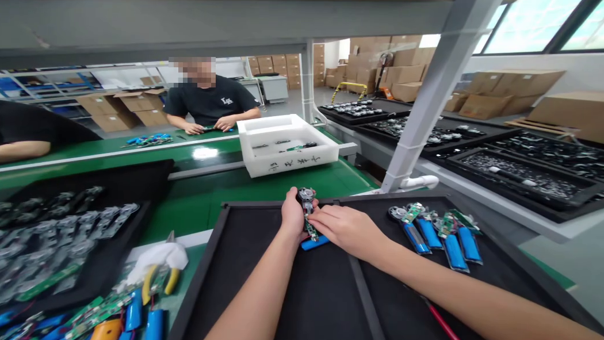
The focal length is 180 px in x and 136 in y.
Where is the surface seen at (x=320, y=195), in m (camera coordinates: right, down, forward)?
(0.060, 0.107, 0.577)

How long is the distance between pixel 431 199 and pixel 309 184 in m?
0.348

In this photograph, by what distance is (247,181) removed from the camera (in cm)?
65.0

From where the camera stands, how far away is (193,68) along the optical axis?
3.018 ft

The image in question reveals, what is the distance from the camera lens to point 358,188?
1.908 feet

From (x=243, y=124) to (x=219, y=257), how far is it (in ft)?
2.445

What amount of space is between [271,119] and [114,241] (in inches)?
32.47

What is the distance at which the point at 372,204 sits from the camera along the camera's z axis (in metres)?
0.449

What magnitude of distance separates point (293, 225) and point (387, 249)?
0.159 meters

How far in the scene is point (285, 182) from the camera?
0.638 m

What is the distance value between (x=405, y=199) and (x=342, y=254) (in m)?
0.243

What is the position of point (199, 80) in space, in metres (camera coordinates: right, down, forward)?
(-0.575, -0.666, 0.961)

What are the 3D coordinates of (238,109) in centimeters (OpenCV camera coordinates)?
(-41.6, -52.7, 113.5)

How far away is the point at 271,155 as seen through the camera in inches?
22.89

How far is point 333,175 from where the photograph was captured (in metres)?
0.652

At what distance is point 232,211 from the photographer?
43.7cm

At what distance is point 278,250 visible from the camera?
30.8 centimetres
